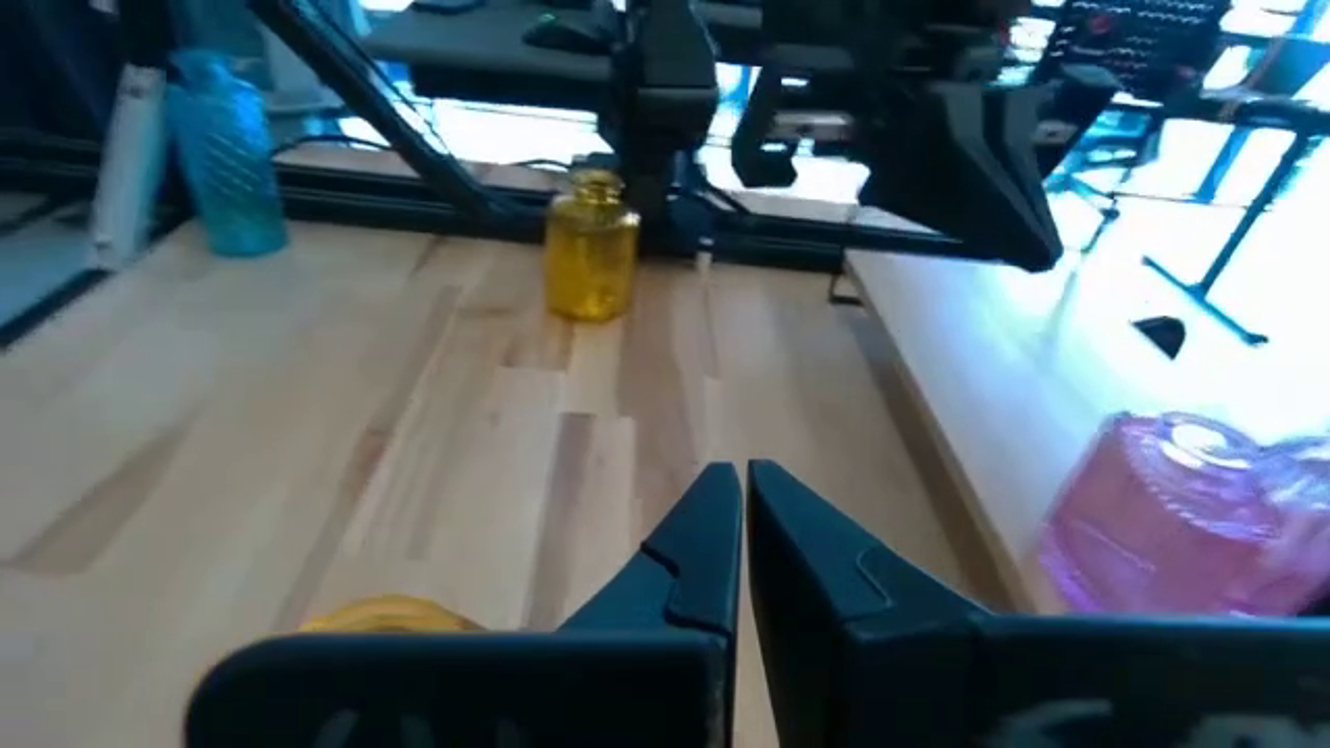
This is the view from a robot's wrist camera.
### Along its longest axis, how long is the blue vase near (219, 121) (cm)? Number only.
13.9

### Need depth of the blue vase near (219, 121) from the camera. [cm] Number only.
45.6

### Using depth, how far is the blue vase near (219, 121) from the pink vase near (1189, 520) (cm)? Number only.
58.3

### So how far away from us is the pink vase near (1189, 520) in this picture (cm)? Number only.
22.8

